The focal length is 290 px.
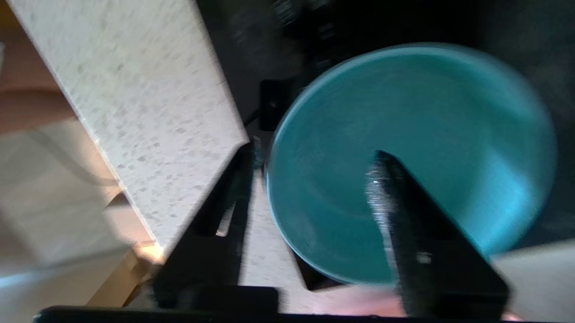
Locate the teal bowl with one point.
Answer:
(404, 157)

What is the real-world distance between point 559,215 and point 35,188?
178.1 centimetres

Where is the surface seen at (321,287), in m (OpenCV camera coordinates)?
(0.030, 0.106, 0.253)

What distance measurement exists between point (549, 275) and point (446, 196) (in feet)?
0.409

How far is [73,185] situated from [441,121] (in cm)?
157.2

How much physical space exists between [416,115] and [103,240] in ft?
5.382

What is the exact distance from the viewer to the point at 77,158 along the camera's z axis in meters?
1.265

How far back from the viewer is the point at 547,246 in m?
0.211

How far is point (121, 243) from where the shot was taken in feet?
4.674

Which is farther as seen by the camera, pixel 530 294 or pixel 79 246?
pixel 79 246

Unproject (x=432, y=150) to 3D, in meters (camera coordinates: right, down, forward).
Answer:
(0.088, -0.009, 0.178)

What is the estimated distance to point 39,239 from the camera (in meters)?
1.450

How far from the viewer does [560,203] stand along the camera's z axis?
19.6 centimetres

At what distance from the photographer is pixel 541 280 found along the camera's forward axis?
224 millimetres

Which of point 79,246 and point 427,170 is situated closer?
point 427,170

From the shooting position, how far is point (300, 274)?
25.5cm

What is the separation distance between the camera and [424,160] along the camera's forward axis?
18.2cm
